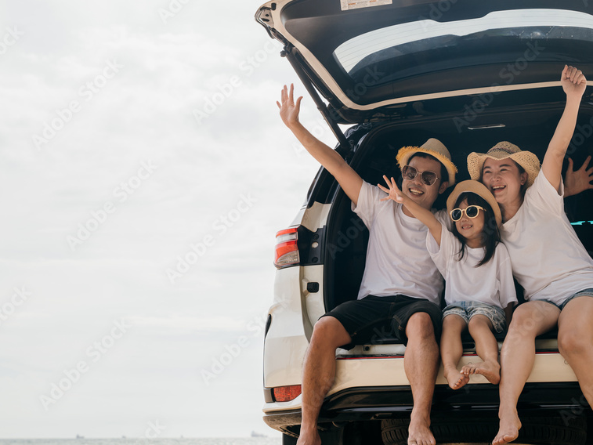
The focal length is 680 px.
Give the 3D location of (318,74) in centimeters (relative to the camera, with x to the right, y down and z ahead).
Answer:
(12, -78, 361)

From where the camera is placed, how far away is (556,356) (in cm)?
272

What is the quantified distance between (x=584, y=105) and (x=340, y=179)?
1226mm

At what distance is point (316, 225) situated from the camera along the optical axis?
11.0 feet

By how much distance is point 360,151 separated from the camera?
362 centimetres

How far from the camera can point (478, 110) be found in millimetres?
3742

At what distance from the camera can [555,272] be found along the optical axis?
10.4 ft

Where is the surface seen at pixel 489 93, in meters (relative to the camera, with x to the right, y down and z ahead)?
(1.03, -0.68, 3.64)

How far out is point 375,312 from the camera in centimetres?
313

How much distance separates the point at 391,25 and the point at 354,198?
87cm

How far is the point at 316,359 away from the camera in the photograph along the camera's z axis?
2.92 m

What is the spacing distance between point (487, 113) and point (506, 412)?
5.64 ft

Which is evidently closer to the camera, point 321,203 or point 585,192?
point 321,203

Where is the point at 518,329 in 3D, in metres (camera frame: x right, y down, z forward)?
(0.92, 0.44, 2.80)

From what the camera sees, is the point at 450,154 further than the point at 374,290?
Yes

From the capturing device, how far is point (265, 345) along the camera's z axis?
3196 millimetres

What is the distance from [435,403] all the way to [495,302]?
2.12ft

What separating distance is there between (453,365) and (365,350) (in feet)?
1.29

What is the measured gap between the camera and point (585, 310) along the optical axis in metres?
2.82

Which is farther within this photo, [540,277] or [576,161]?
[576,161]

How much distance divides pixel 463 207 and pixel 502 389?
40.9 inches
